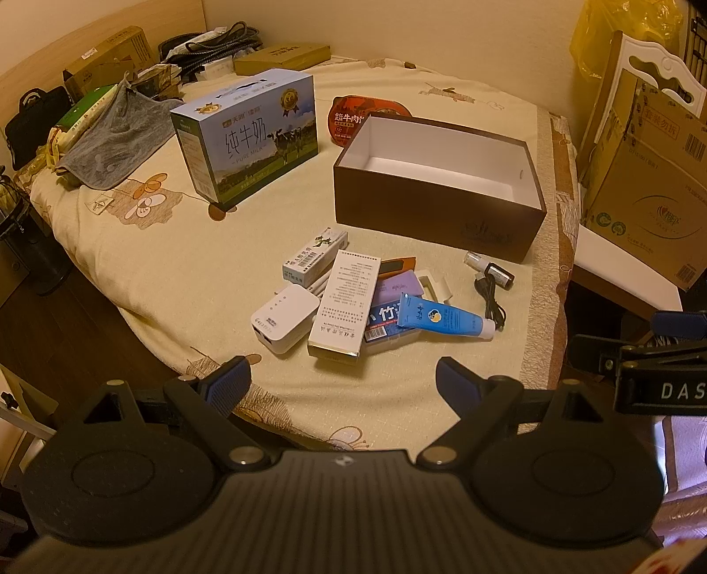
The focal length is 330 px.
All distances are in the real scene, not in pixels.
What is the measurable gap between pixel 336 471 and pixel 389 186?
470 millimetres

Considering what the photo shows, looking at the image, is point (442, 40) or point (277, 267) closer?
point (277, 267)

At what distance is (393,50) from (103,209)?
126.2cm

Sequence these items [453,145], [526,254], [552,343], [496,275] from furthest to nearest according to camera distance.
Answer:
[453,145] → [526,254] → [496,275] → [552,343]

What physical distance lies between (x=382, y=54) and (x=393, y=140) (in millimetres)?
880

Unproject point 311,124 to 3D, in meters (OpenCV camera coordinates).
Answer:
(-0.069, -0.340, 0.660)

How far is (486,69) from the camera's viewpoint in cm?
101.7

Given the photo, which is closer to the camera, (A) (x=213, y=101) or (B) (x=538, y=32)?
(A) (x=213, y=101)

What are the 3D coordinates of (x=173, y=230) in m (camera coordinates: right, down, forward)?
(-0.336, -0.100, 0.586)

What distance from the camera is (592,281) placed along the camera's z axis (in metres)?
0.601

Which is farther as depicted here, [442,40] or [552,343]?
[442,40]

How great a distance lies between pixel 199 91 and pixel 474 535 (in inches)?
59.33

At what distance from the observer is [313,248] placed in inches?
19.33

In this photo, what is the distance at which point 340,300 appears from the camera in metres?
0.394

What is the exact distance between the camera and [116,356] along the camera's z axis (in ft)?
3.064

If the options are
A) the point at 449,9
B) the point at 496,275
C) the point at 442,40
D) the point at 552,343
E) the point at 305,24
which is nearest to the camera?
the point at 552,343

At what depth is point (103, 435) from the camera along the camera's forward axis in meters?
0.055

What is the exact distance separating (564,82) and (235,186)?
1.212 metres

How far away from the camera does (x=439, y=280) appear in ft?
1.630

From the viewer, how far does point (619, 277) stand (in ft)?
1.844

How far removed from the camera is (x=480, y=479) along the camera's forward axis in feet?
0.166

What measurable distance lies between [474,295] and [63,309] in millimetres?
1513

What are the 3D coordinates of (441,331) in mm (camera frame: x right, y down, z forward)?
(127, 66, 410)
